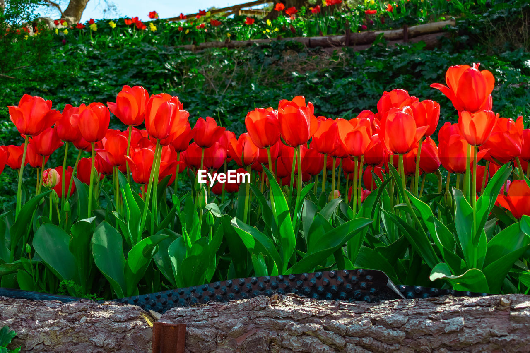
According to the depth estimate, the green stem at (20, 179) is 50.6 in from the camera.
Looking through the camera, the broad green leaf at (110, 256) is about 46.4 in away.
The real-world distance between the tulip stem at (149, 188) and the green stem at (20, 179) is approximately 11.5 in.
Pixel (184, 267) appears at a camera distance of 45.4 in.
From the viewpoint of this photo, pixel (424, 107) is 47.2 in away.
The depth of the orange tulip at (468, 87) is 42.2 in.
